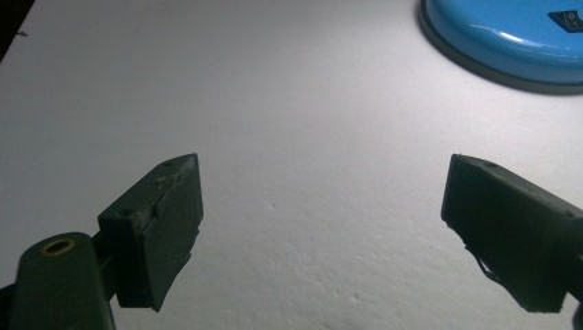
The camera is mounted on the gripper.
camera range to the spot at pixel (217, 264): 5 inches
depth reading for the spot at pixel (499, 69): 7 inches
the spot at pixel (439, 125) camera distance: 7 inches
more distant of the spot at pixel (204, 272) / the spot at pixel (344, 14): The spot at pixel (344, 14)
distance the spot at pixel (344, 14) to the spot at pixel (470, 316): 8 inches
measured depth of the spot at pixel (470, 316): 4 inches
